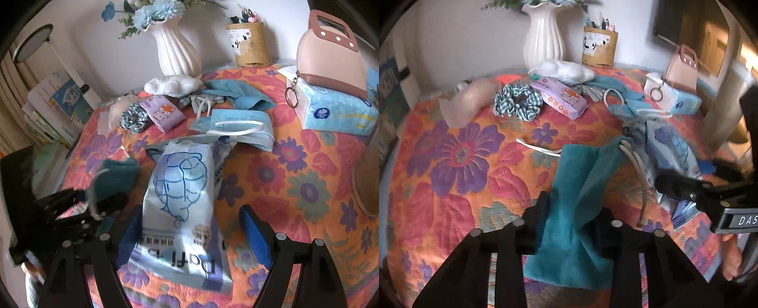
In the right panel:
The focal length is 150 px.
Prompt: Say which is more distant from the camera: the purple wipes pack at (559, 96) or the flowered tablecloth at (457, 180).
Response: purple wipes pack

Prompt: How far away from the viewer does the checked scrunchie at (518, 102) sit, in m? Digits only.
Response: 0.176

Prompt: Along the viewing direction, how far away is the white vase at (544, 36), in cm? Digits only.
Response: 20.3

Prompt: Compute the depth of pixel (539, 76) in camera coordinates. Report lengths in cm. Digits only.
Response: 19.6

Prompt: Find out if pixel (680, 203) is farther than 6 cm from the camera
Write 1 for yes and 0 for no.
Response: 1

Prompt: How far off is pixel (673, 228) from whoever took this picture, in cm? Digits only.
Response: 10.7

